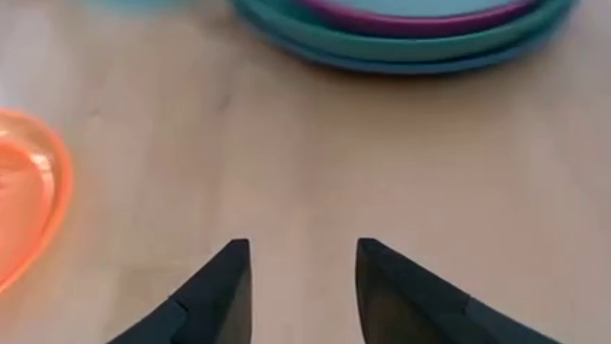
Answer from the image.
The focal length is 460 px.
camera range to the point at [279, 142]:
11.0 inches
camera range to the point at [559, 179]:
10.2 inches
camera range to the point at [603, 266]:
8.9 inches
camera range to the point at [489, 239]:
9.2 inches
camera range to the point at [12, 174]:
10.1 inches
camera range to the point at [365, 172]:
10.3 inches
